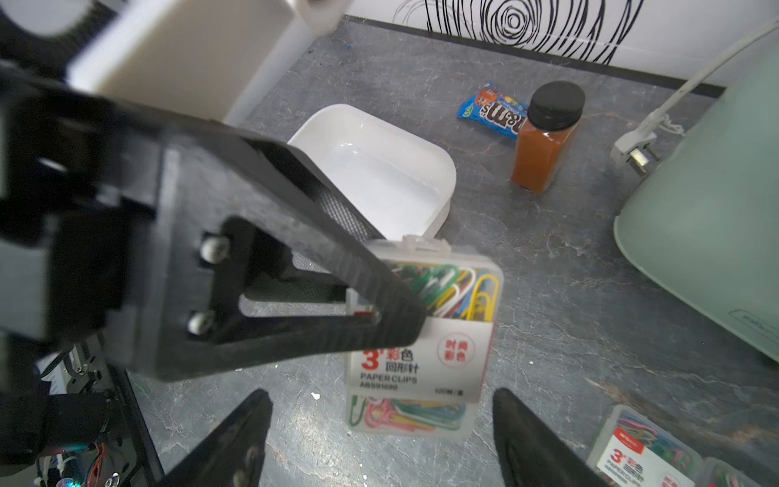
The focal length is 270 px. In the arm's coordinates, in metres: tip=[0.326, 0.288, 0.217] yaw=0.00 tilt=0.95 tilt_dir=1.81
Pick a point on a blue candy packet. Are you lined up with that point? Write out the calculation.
Blue candy packet: at (493, 108)
Where the gripper would land if lowered straight down: (383, 397)
Error right in the picture ≈ 0.093 m
Error up in the picture ≈ 0.310 m
Picture right, in the arm's axes = (cos(yaw), sin(yaw)) = (cos(0.00), sin(0.00)) = (1.000, 0.000)
Picture up, in the arm's axes = (-sin(yaw), cos(yaw)) = (0.000, 1.000)
Move = error right × picture right + error up × picture up = 0.093 × (1.000, 0.000) + 0.310 × (0.000, 1.000) = (0.093, 0.310) m
Goal = tip + move = (0.326, 0.288) + (0.093, 0.310) = (0.419, 0.598) m
Distance to move = √(0.093² + 0.310²) = 0.324 m
Lined up (within 0.02 m)? 0.324 ≥ 0.02, so no
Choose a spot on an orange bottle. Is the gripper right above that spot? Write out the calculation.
Orange bottle: at (547, 129)
Where the gripper would land if lowered straight down: (383, 397)
Error right in the picture ≈ 0.118 m
Error up in the picture ≈ 0.197 m
Picture right, in the arm's axes = (cos(yaw), sin(yaw)) = (cos(0.00), sin(0.00)) = (1.000, 0.000)
Picture up, in the arm's axes = (-sin(yaw), cos(yaw)) = (0.000, 1.000)
Move = error right × picture right + error up × picture up = 0.118 × (1.000, 0.000) + 0.197 × (0.000, 1.000) = (0.118, 0.197) m
Goal = tip + move = (0.326, 0.288) + (0.118, 0.197) = (0.444, 0.485) m
Distance to move = √(0.118² + 0.197²) = 0.230 m
Lined up (within 0.02 m)? 0.230 ≥ 0.02, so no
